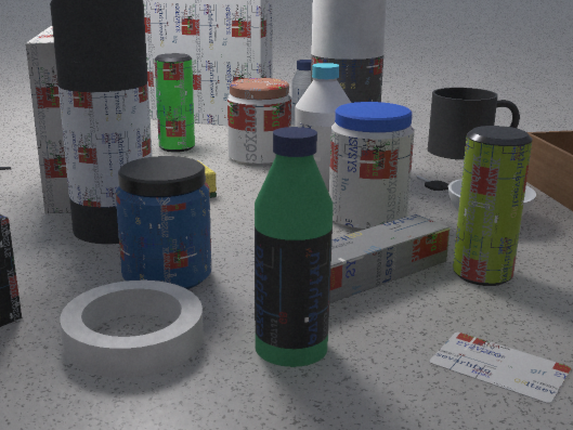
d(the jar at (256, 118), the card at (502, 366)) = 52.0 cm
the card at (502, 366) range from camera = 53.3 cm
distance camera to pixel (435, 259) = 69.1 cm
